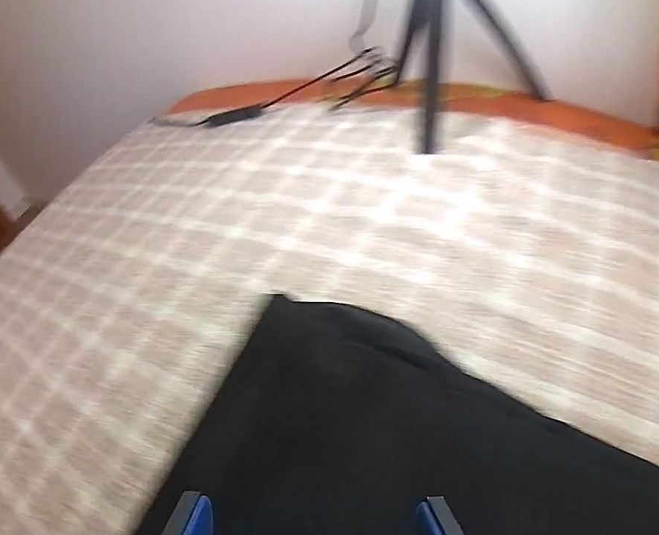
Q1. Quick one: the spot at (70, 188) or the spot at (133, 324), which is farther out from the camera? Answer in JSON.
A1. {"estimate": "spot at (70, 188)"}

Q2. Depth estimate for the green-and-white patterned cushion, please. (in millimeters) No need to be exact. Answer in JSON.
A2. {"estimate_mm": null}

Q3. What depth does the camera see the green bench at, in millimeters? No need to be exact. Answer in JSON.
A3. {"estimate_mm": null}

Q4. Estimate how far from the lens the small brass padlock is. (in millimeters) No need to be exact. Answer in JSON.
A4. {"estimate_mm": null}

